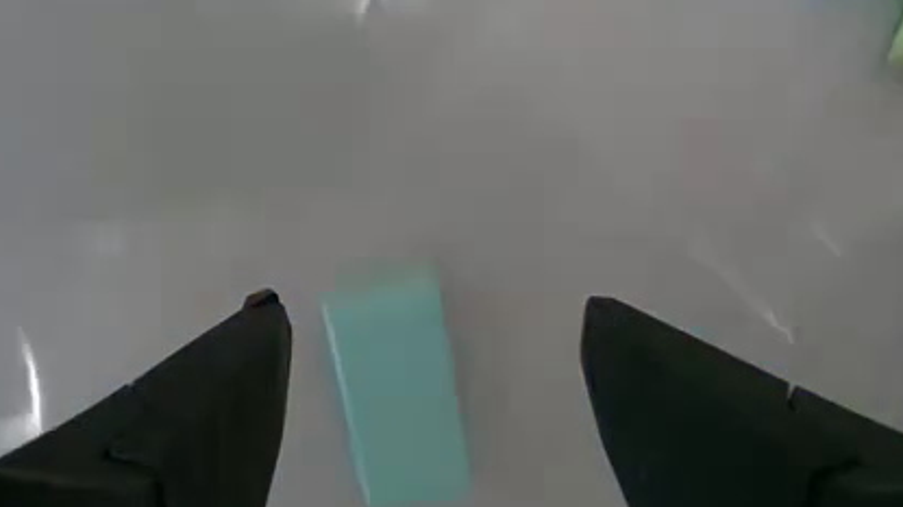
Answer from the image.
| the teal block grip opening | 32 mm. |
